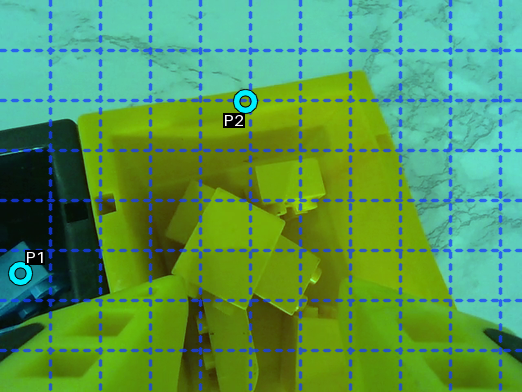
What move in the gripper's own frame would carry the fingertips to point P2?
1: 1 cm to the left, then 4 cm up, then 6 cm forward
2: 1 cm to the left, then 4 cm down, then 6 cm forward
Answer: 1
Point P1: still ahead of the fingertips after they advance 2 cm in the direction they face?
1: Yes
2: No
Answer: 1
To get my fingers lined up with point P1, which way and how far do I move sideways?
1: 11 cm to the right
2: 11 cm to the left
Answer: 2
